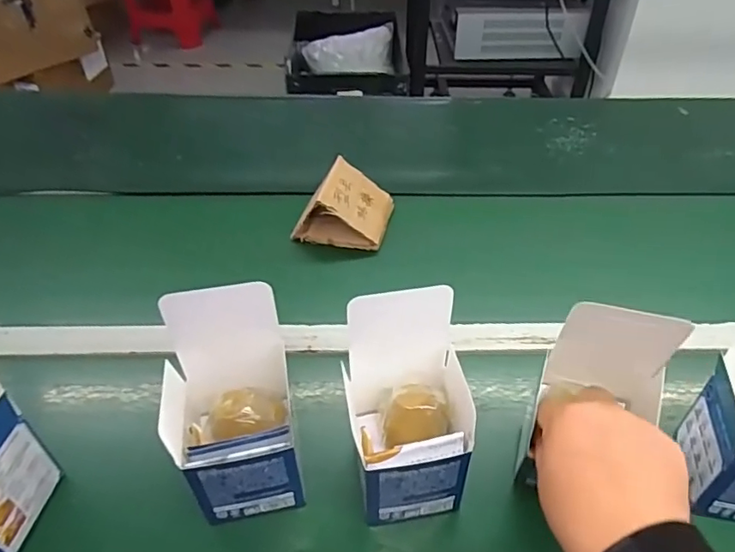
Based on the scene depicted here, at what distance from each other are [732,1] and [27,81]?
2466 mm

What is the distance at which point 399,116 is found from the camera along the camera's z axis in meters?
1.024

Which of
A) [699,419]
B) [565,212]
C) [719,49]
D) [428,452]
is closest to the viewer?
[428,452]

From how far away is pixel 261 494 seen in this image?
1.439ft

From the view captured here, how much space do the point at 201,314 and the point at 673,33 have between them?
210.8cm

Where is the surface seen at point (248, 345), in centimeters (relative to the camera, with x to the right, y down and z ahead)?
(-9.2, 5.5, 43.3)

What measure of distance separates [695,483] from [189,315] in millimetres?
437

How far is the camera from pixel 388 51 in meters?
2.498

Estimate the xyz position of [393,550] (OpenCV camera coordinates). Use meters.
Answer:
(0.025, 0.261, 0.509)

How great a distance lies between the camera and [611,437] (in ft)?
1.046

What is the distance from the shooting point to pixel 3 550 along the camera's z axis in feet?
1.392

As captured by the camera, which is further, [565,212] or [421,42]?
[421,42]

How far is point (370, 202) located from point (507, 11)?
1.571m

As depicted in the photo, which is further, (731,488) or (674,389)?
(674,389)

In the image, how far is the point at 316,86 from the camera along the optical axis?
2123 mm

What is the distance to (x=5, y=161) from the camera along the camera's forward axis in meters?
0.957

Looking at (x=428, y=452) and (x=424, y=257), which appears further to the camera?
(x=424, y=257)

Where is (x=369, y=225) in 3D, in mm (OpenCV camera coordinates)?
(4, -64, 705)

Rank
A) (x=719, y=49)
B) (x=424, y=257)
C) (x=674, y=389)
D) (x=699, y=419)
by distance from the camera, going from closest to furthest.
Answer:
(x=699, y=419), (x=674, y=389), (x=424, y=257), (x=719, y=49)

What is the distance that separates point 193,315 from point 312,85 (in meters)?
1.879

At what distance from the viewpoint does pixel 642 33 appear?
190.3cm

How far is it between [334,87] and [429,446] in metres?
1.935

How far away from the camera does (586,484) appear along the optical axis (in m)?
0.309
